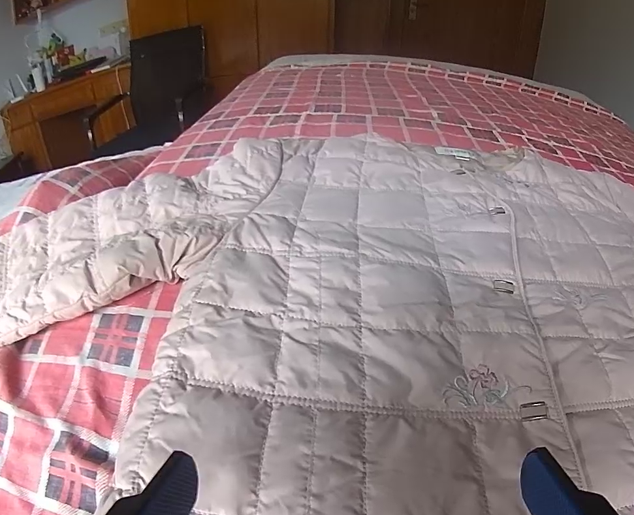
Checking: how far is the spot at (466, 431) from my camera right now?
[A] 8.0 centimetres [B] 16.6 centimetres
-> B
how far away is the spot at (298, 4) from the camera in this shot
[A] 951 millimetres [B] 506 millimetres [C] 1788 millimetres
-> C
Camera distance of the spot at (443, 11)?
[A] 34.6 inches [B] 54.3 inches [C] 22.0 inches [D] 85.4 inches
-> D
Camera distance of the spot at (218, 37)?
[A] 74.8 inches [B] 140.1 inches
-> A
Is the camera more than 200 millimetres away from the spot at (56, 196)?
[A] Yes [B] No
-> A
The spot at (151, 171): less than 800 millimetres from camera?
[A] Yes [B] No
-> A
